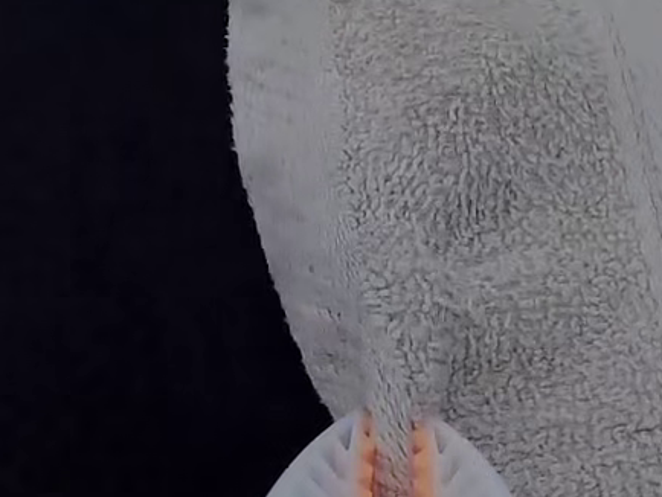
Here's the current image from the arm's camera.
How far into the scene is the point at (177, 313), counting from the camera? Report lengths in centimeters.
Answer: 12.7 centimeters.
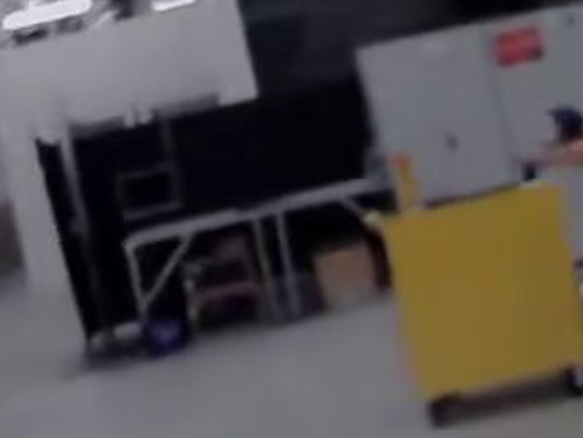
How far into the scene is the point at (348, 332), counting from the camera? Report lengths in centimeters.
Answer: 602.8 centimeters.
